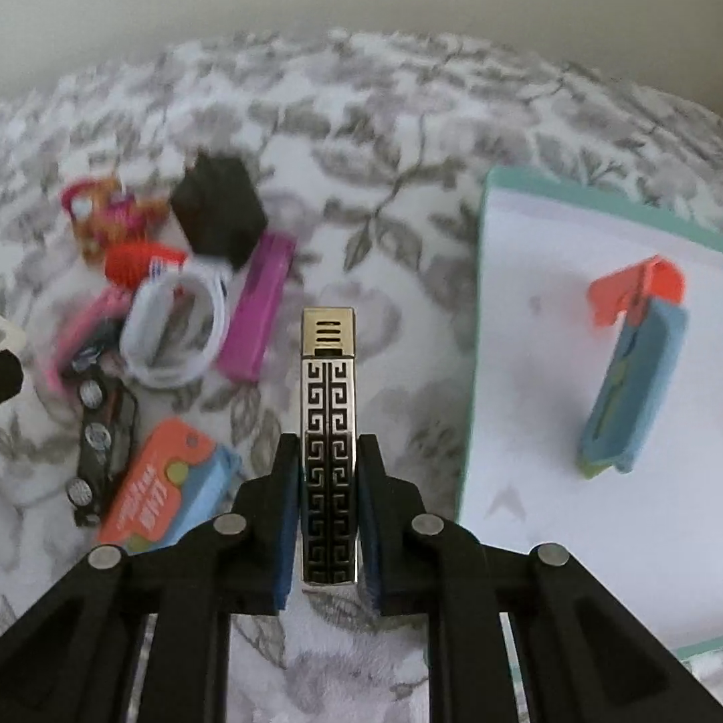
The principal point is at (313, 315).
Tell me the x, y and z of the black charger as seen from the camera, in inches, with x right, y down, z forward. -1.9, -2.3, 7.3
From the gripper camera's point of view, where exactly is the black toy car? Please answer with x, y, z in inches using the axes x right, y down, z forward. -3.7, 1.8, 6.1
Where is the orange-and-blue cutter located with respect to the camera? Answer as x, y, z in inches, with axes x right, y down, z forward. 4.5, 0.6, 4.8
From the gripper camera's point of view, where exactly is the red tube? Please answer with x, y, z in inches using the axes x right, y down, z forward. -3.8, -1.6, 7.9
